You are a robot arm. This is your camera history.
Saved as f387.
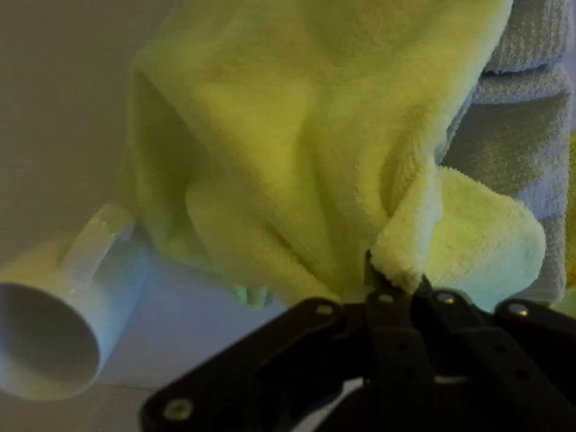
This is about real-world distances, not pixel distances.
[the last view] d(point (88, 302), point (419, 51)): 0.218 m.
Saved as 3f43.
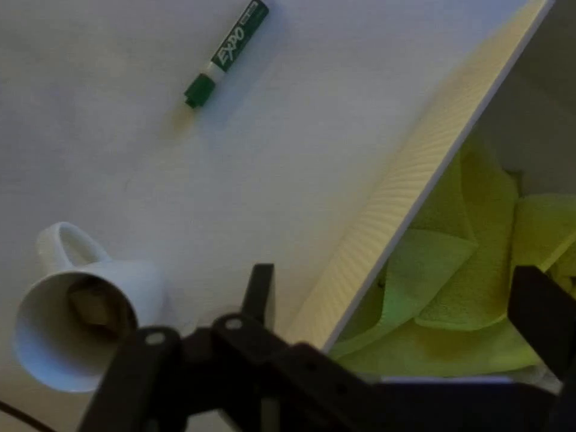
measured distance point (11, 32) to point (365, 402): 0.427 m.
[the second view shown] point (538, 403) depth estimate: 0.087 m.
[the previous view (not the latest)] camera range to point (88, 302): 0.257 m.
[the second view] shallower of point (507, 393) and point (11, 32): Point (507, 393).
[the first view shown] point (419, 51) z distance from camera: 0.156 m.
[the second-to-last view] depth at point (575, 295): 0.306 m.
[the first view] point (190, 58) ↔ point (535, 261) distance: 0.159 m.
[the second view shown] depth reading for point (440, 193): 0.295 m.
